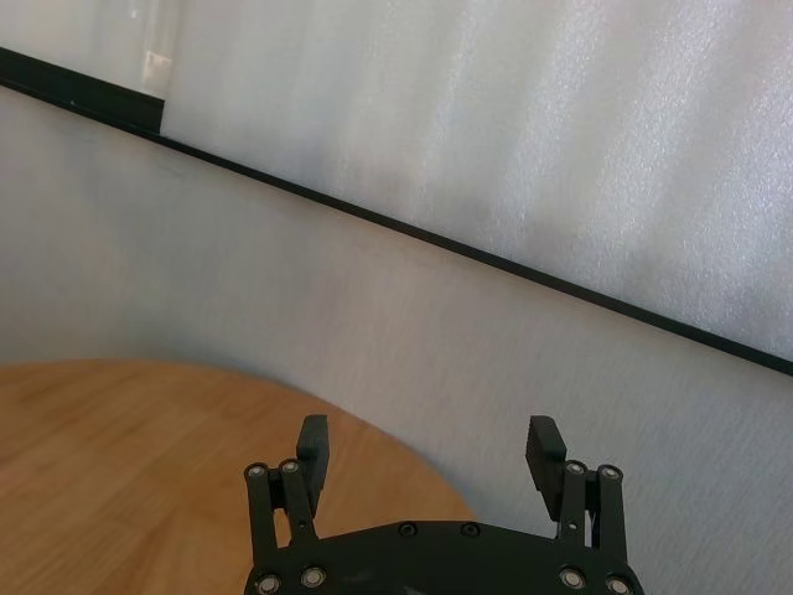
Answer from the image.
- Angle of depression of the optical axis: 14 deg
